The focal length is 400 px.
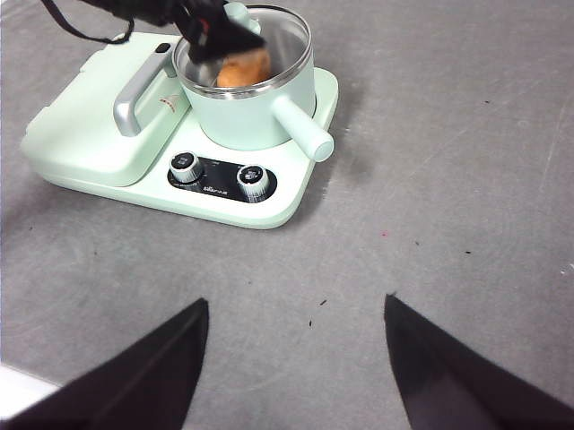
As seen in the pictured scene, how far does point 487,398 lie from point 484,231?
42.3cm

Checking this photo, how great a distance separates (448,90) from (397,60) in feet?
0.333

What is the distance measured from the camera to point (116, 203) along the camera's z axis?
21.27 inches

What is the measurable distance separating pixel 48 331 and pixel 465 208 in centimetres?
49.1

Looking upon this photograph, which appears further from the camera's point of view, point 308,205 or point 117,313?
point 308,205

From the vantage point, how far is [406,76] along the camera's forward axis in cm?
61.5

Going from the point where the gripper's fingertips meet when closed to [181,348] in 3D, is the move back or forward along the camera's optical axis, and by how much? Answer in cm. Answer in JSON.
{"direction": "back", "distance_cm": 2.5}

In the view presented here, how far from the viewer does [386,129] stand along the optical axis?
0.560 meters

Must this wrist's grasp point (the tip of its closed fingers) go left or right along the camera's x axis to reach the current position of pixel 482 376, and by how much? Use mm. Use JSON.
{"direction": "right", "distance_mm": 35}

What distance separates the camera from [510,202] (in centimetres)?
47.2

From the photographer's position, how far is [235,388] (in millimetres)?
391

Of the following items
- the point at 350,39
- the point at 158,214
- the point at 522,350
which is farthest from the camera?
the point at 350,39

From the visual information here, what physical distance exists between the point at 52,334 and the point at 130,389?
1.468 feet

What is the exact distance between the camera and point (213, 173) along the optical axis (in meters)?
0.477

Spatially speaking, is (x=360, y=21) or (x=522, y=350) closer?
(x=522, y=350)

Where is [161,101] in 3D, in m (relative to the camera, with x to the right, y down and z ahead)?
(-0.165, -0.140, 0.506)

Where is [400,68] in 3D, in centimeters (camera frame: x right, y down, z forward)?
(16.4, -22.5, 62.8)

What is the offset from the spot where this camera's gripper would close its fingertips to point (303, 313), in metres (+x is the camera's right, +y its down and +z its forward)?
(0.009, 0.075, 0.302)

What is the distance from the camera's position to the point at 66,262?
0.496 m

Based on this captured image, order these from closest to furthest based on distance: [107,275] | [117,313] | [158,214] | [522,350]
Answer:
[522,350] → [117,313] → [107,275] → [158,214]

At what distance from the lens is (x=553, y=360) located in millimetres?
372

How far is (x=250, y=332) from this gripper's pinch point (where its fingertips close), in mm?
314

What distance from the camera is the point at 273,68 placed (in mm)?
484

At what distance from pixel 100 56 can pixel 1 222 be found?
267 mm

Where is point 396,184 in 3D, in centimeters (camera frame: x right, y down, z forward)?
(12.8, -3.6, 50.5)

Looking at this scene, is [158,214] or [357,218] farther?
[158,214]

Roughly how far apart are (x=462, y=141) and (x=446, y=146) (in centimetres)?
2.2
